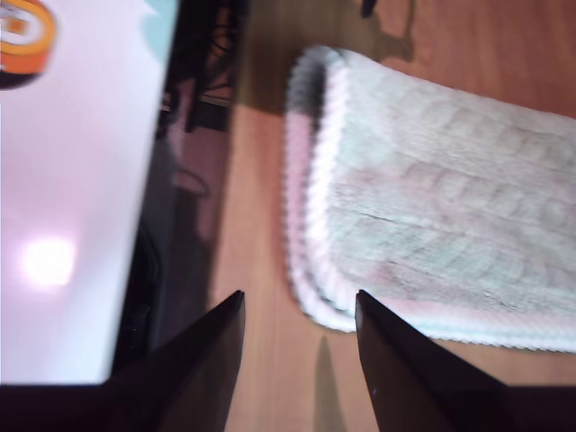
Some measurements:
How much farther the point at (316, 298) is than the point at (61, 255) from the camera: 1.0 inches.
The segment joining the point at (316, 298) and the point at (505, 64) has a length of 9.0 inches.
Seen from the camera, the point at (457, 323) lies at a depth of 7.5 inches.
The point at (370, 326) has a depth from the camera of 4.4 inches.
Of the point at (65, 230) and the point at (505, 64), the more distant from the viewpoint is the point at (505, 64).
